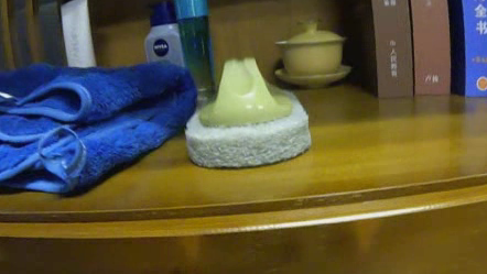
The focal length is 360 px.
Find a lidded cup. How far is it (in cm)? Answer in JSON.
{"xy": [312, 51], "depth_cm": 36.3}
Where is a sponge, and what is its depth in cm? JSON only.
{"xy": [248, 139], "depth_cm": 18.2}
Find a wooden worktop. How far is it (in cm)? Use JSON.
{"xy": [450, 159], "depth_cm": 17.0}
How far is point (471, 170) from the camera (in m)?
0.154
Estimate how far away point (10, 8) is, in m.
0.273
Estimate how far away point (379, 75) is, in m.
0.314
